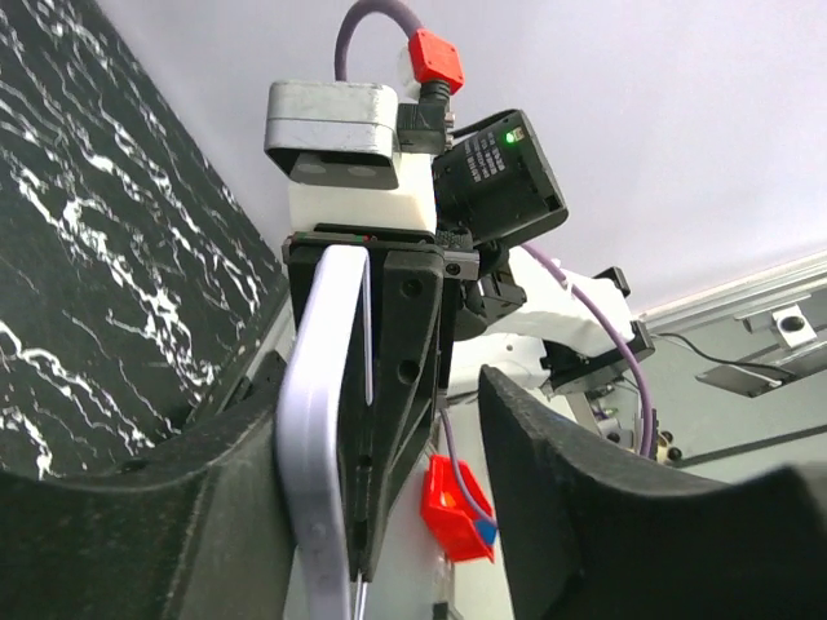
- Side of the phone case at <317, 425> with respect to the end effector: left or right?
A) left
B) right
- A
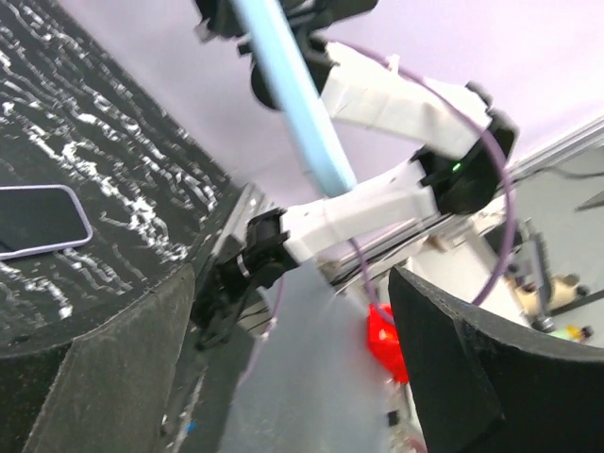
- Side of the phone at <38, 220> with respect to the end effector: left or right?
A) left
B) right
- A
